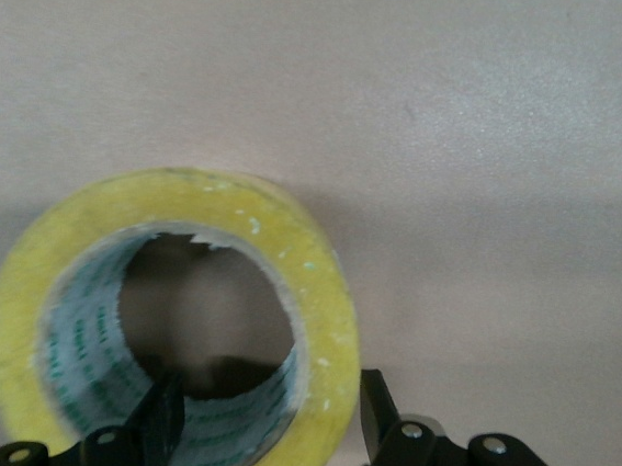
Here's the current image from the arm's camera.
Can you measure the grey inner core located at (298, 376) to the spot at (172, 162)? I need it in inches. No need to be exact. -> 3 in
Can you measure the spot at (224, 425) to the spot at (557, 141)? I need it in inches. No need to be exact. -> 6 in
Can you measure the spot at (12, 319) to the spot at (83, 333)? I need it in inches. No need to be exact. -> 1 in
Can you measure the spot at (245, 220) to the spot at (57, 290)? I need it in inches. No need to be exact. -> 2 in
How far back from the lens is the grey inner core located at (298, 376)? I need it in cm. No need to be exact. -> 12 cm
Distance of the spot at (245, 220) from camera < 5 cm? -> No
